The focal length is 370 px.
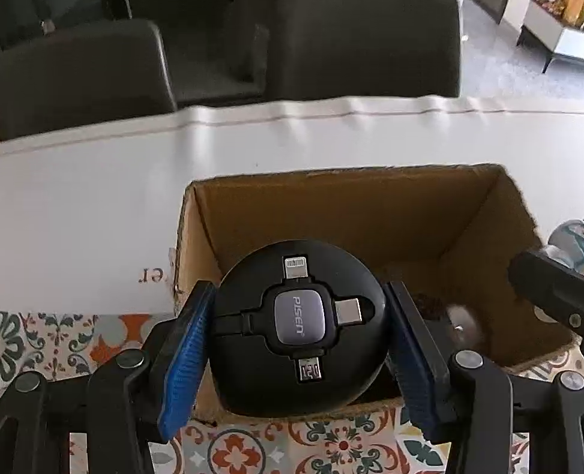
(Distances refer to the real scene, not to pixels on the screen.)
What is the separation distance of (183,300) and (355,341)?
5.10 inches

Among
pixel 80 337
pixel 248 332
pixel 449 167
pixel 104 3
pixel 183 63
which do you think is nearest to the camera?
pixel 248 332

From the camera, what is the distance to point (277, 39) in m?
0.605

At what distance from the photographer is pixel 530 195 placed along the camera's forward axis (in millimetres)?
428

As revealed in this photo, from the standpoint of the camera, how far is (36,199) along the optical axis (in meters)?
0.419

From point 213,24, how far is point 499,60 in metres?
1.881

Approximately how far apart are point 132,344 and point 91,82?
16.32 inches

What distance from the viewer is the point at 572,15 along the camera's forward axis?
1.546m

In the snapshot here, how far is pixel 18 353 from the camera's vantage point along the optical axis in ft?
1.022

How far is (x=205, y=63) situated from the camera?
1753 mm

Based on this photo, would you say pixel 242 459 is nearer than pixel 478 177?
No

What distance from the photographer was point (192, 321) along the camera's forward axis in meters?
0.097

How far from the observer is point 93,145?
0.469 meters

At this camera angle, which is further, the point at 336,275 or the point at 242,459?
the point at 242,459

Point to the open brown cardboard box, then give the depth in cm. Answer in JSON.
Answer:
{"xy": [363, 208], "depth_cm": 27.3}

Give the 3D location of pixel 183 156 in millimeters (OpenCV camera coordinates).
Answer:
(-141, -103, 457)

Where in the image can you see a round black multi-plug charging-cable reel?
(300, 331)

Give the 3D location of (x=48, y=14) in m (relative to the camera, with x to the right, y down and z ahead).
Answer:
(-1.013, -0.872, 1.060)

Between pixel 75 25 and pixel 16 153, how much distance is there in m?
1.092
